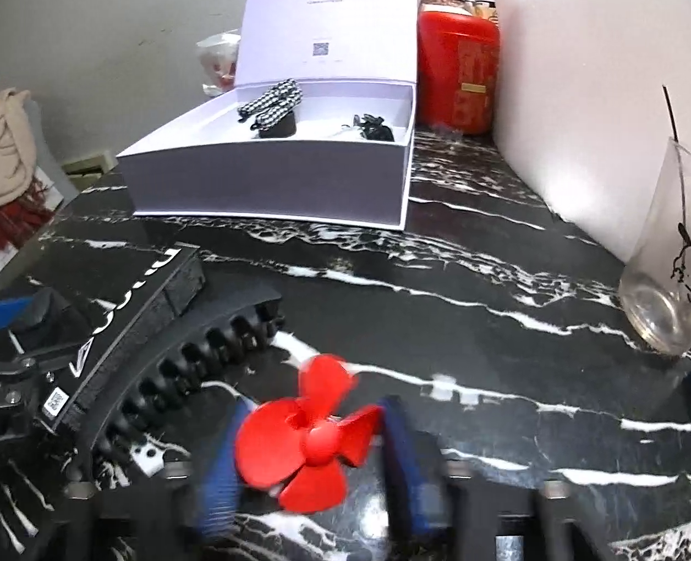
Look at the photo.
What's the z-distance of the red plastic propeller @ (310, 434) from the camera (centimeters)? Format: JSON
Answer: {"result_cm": 9}
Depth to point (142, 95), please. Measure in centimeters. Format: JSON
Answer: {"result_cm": 63}
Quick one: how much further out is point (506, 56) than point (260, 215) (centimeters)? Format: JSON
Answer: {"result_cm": 5}
